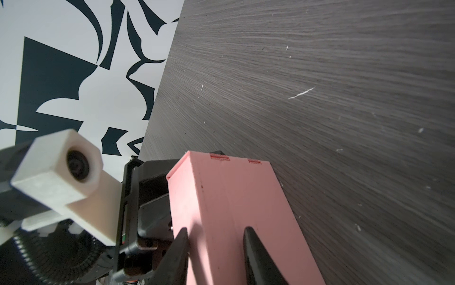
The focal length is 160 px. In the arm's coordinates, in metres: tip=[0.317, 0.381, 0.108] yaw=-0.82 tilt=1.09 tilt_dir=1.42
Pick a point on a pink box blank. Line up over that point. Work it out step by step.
Pink box blank: at (226, 195)
Spot straight below the gripper: (288, 220)
Offset right in the image ≈ 0.001 m
Offset up in the image ≈ 0.021 m
Image right, in the arm's axes = (cos(yaw), sin(yaw)) = (cos(-0.82), sin(-0.82)) = (0.682, -0.731)
Image up, in the arm's axes = (-sin(yaw), cos(yaw)) = (0.731, 0.682)
Move = offset right × image right + offset up × image up = 0.001 × (0.682, -0.731) + 0.021 × (0.731, 0.682) = (0.016, 0.014) m
Target = tip + move = (0.317, 0.381) + (0.016, 0.014) = (0.333, 0.395) m
Distance to move = √(0.016² + 0.014²) = 0.021 m
Lined up to begin with (within 0.02 m)? 0.021 ≥ 0.02, so no
